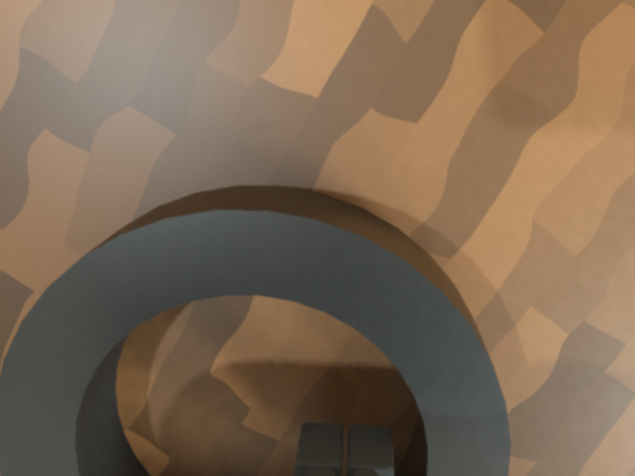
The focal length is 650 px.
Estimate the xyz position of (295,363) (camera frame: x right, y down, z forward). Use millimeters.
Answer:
(-5, 31, 160)

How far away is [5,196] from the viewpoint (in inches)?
6.02

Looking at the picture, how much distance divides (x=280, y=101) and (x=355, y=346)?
61 millimetres

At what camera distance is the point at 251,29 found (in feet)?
0.455

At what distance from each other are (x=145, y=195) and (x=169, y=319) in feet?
0.101

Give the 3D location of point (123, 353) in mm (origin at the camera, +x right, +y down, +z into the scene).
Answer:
(-48, 29, 162)

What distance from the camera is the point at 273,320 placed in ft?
0.516

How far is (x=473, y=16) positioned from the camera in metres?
0.135

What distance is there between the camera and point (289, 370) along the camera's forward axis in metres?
0.161

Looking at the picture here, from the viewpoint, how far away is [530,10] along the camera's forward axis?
13.4 cm

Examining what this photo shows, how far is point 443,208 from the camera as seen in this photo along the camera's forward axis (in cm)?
14.7

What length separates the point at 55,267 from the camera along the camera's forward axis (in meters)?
0.157

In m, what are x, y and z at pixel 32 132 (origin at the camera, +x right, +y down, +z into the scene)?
(-0.064, -0.024, 0.148)

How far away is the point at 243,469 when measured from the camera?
0.169 meters
